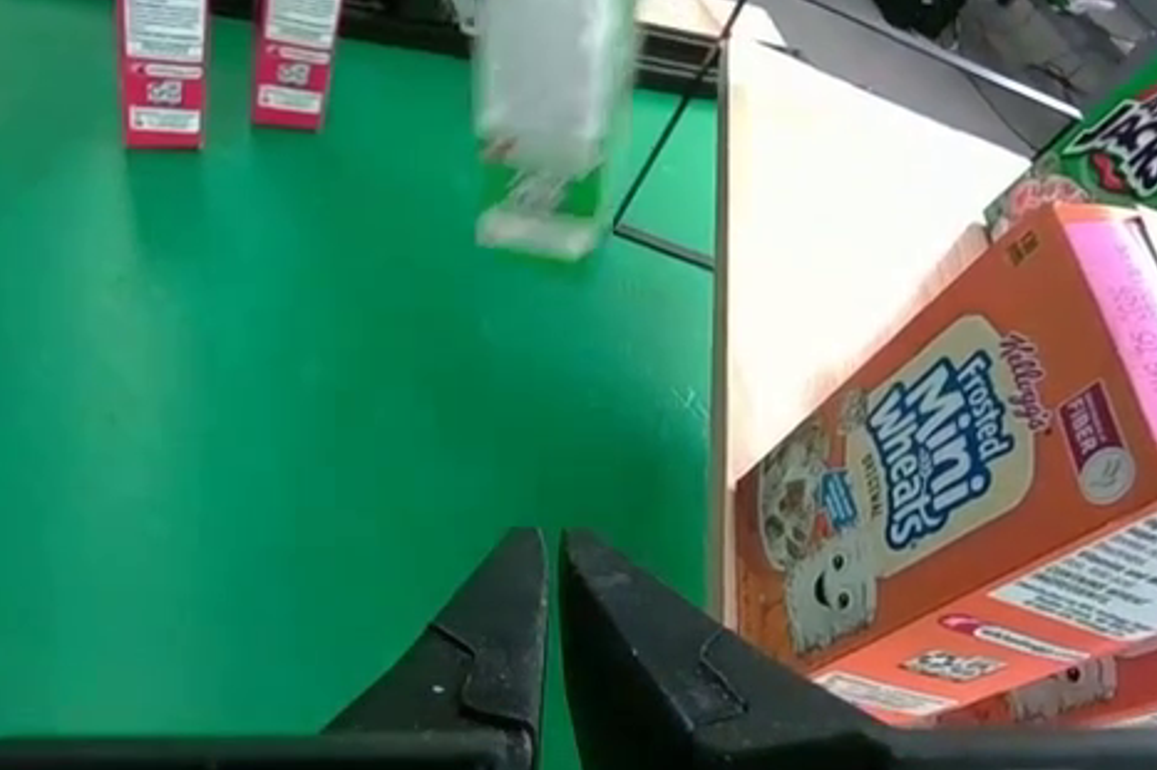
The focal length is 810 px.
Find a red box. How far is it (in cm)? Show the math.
Position in the image: (172, 110)
Edge pixels: (120, 69), (204, 69)
Size in pixels = 204 - 120 = 84 px
Physical size ~ 4.2 cm
Depth = focal length * physical size / size in pixels = 810 * 4.2 / 84 = 40.5 cm
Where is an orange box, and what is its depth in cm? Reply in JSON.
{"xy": [1016, 512], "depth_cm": 14.8}
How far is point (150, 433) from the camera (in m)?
0.365
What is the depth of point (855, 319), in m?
0.325
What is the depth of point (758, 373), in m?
0.290
